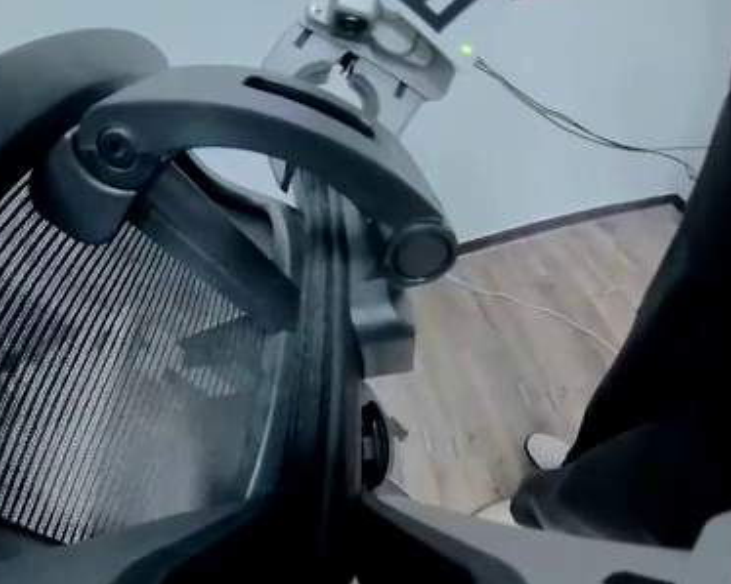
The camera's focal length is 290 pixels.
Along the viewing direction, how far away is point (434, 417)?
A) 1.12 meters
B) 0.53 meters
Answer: A
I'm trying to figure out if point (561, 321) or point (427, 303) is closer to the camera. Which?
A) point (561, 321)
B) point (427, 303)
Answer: A
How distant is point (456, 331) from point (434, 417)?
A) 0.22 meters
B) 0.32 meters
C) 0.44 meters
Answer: C
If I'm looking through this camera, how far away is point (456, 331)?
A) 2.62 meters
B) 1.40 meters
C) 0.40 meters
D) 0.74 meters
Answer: B
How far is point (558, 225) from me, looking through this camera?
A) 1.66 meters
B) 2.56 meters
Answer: A
